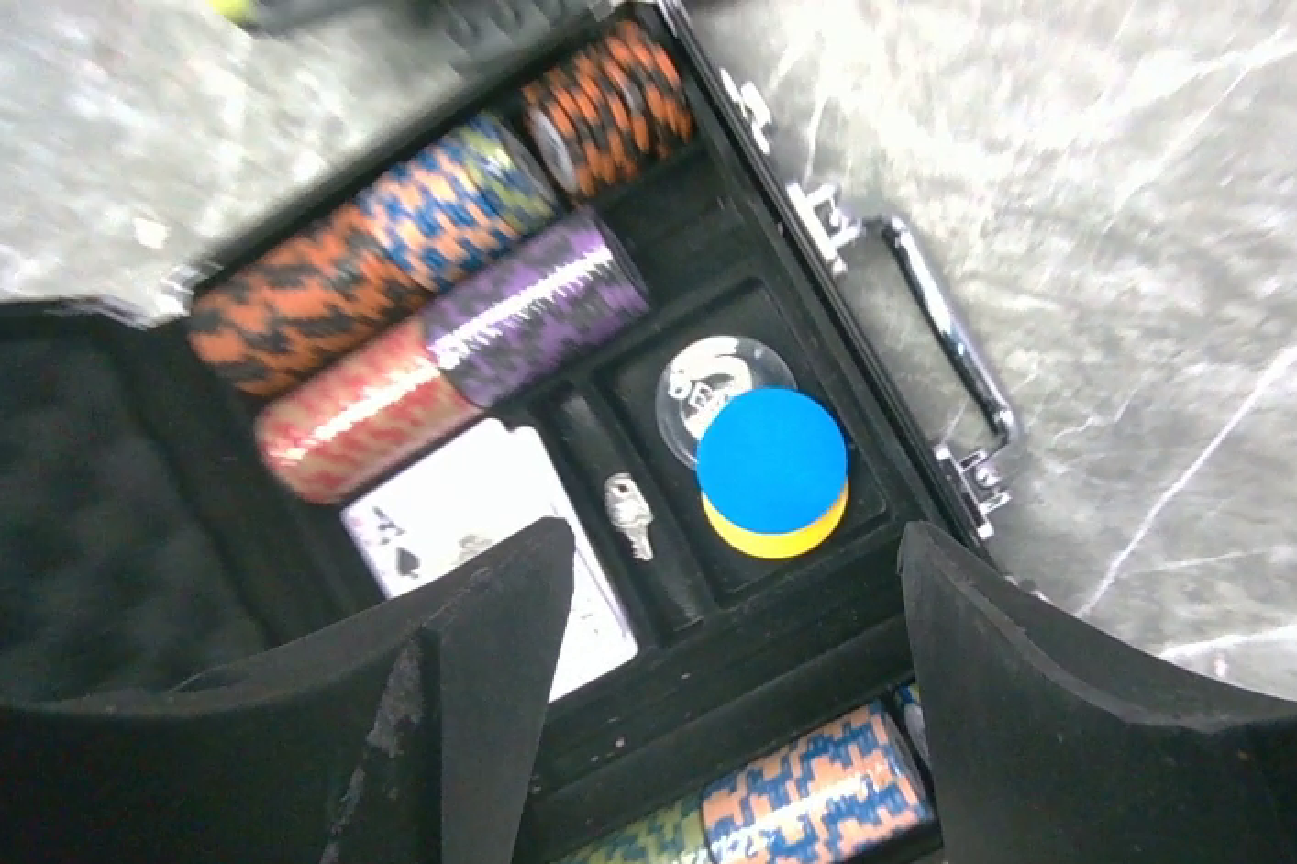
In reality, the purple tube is 1.4 inches wide.
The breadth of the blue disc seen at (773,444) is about 1.9 inches.
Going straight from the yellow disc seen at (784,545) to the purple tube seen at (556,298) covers 4.4 inches.
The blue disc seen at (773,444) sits 10.4 inches from the camera.
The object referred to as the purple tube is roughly 2.7 inches long.
